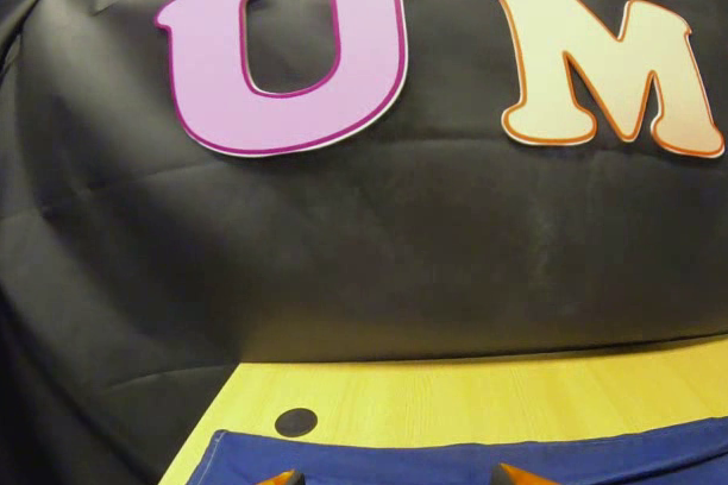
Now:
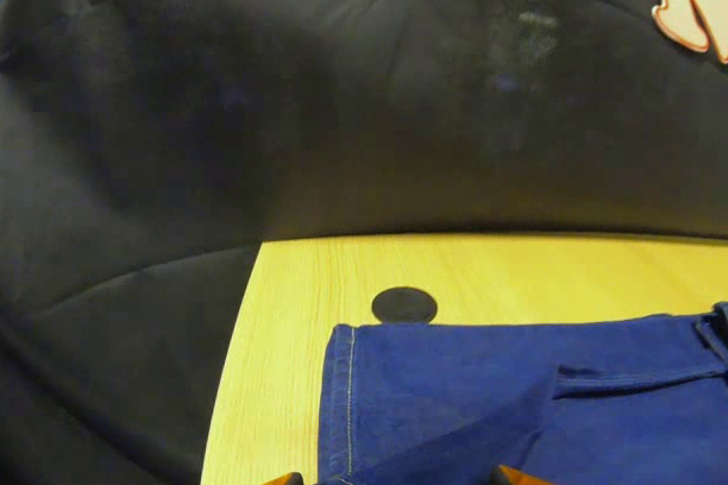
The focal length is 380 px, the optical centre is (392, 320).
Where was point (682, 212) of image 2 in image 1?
[621, 320]
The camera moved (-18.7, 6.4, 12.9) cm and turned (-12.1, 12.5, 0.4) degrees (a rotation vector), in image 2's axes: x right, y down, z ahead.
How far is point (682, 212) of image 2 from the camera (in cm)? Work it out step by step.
Match in image 1: (621, 320)
Lens distortion: too large to triangulate
Depth by eye ≈ 40.1 cm
